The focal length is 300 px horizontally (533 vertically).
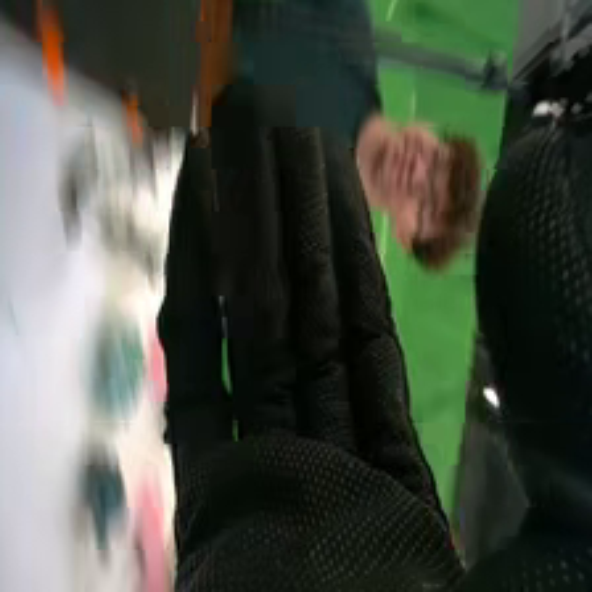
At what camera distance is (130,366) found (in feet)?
0.93

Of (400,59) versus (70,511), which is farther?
(400,59)

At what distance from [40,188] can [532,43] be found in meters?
3.04

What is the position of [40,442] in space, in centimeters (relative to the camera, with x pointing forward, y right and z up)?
(18.7, -16.3, -5.3)

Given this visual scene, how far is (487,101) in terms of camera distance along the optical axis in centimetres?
138.0

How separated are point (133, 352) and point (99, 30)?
0.522ft

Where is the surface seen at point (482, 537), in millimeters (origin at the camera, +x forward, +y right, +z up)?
(2461, 1525, -1140)

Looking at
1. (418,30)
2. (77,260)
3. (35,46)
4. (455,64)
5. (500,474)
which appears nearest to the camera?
(35,46)

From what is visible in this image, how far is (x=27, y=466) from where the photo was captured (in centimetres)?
17.9

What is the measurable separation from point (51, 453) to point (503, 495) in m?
2.85

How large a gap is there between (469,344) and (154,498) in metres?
1.47

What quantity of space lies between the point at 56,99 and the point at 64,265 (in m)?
0.06

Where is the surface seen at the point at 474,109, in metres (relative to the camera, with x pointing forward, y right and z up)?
(1.384, 0.820, 0.485)

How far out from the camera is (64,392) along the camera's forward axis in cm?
20.3

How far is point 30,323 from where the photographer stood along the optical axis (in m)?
0.17

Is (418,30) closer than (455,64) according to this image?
No

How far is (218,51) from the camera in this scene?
0.44 meters

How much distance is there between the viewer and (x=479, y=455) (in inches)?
101.69

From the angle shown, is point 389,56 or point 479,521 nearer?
point 389,56

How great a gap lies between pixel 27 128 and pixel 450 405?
5.245 feet

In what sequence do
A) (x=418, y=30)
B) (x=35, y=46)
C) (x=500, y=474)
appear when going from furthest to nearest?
(x=500, y=474) > (x=418, y=30) > (x=35, y=46)

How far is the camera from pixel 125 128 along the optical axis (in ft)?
0.79

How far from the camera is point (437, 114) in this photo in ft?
4.55
